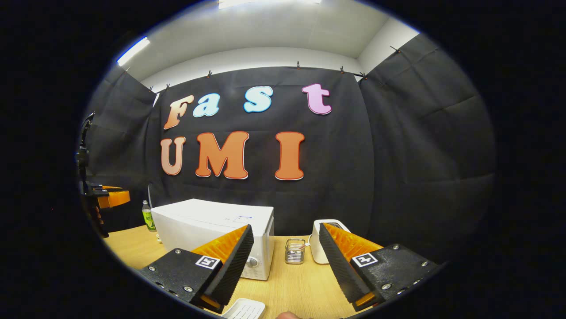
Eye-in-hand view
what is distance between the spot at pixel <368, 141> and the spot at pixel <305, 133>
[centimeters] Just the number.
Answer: 42.3
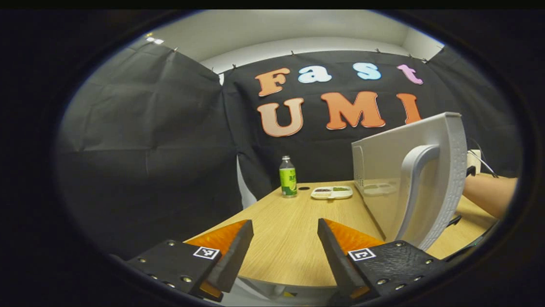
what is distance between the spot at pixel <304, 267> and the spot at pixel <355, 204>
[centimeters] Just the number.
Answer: 33.2
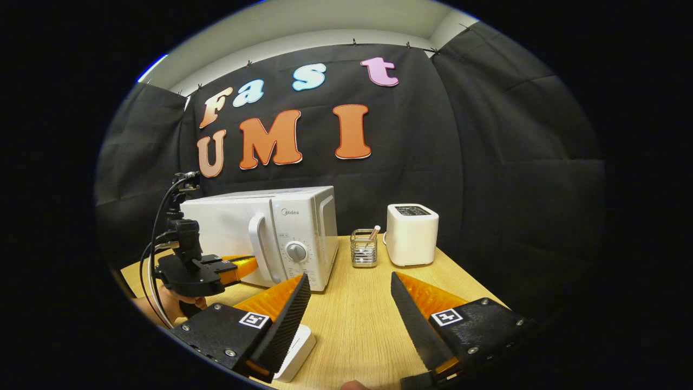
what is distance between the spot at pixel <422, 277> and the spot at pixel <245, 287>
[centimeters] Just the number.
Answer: 43.5
